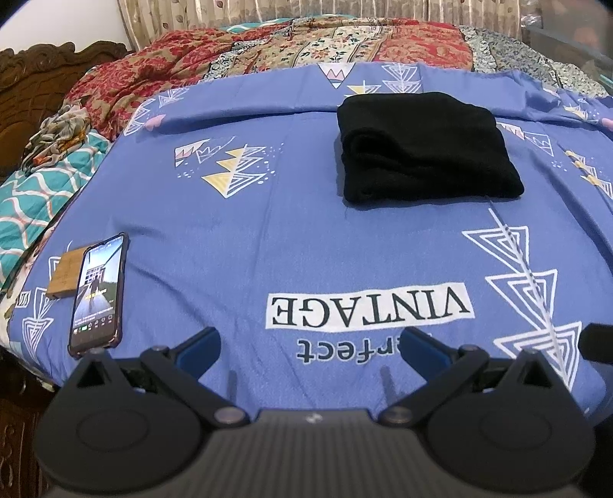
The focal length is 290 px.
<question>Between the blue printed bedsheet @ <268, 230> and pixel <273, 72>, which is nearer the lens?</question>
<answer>the blue printed bedsheet @ <268, 230></answer>
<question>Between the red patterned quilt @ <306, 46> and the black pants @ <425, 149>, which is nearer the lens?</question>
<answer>the black pants</answer>
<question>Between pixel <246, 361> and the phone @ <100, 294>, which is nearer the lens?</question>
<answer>pixel <246, 361></answer>
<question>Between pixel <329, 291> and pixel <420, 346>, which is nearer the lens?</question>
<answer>pixel <420, 346></answer>
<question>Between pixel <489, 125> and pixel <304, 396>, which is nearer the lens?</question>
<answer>pixel <304, 396></answer>
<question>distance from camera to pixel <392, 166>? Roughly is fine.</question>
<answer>268 millimetres</answer>
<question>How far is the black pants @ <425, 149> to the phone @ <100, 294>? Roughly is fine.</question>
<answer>371 millimetres</answer>
